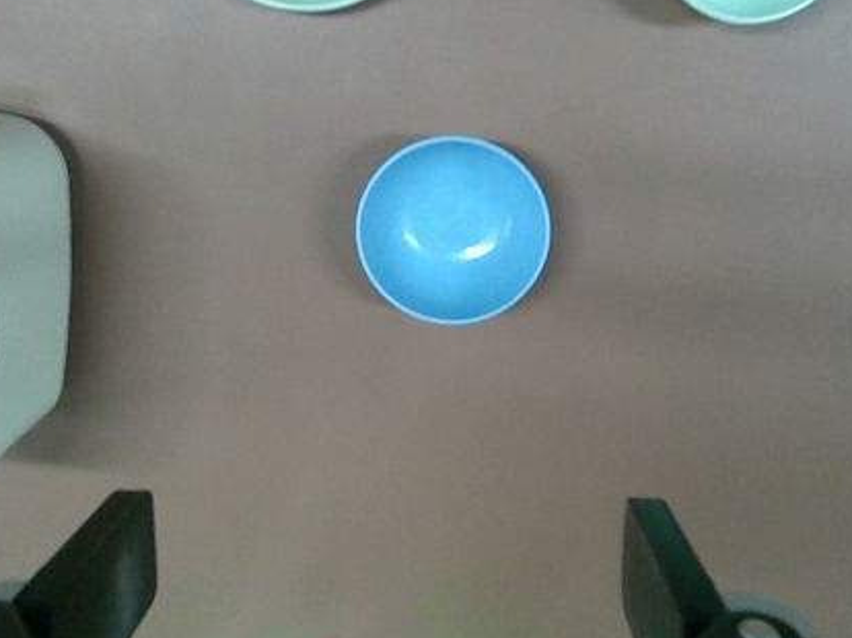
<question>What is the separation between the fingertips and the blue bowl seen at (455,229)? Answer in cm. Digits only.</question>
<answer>44.2</answer>
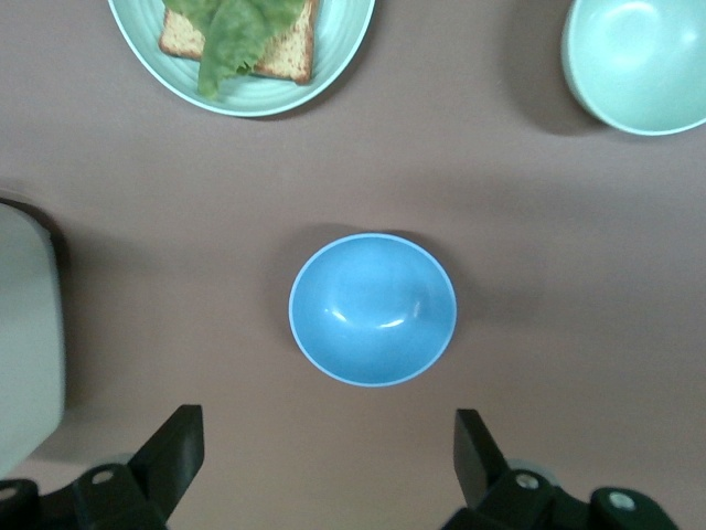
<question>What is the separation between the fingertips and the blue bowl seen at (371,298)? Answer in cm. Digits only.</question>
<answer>22.9</answer>
